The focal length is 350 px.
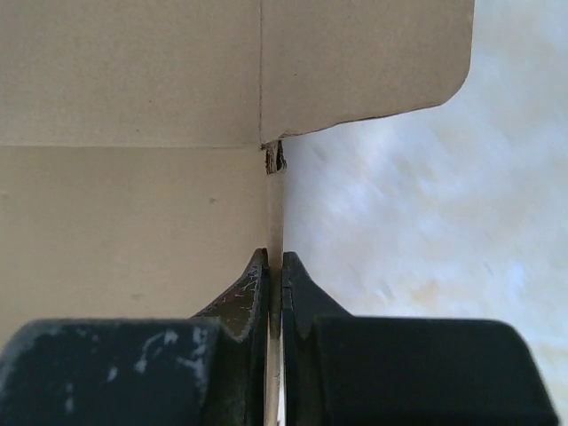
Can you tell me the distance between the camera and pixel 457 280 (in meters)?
0.204

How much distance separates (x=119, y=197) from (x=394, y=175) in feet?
0.464

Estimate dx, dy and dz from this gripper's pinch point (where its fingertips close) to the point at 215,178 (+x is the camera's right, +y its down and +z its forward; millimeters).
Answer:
(-31, -39, 25)

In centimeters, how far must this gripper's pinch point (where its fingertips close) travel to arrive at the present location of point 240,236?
4.3

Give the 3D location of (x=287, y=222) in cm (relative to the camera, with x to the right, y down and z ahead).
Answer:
(0.2, 0.4, 18.8)

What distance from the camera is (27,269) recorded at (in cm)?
19.6

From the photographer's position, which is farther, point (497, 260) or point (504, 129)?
point (497, 260)

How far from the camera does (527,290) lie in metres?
0.206

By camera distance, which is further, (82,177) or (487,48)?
(82,177)

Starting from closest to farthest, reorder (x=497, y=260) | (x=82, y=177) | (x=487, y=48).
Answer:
(x=487, y=48) < (x=82, y=177) < (x=497, y=260)

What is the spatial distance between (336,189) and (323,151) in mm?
21

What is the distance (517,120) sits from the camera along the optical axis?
0.164 meters

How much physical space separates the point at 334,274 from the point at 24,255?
0.175 metres

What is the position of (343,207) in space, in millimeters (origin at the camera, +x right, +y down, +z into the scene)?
(32, -5, 184)

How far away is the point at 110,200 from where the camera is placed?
17.9cm

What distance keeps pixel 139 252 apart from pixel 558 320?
25.8 centimetres

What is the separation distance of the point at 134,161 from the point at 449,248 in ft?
0.572

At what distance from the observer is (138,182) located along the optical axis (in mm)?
175

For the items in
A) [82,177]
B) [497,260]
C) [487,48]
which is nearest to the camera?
[487,48]

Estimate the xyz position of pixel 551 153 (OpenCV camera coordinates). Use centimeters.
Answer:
(13.3, -3.1, 17.1)

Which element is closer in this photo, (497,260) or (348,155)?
(348,155)

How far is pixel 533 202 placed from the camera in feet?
0.598

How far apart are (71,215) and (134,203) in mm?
35

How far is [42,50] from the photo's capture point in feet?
0.457

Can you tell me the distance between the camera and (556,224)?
7.39 inches

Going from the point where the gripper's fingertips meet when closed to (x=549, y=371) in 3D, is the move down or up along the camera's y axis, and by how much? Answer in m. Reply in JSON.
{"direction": "down", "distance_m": 0.086}

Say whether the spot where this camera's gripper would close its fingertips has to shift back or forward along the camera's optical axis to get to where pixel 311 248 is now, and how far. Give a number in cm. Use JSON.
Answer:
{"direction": "forward", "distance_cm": 4.6}
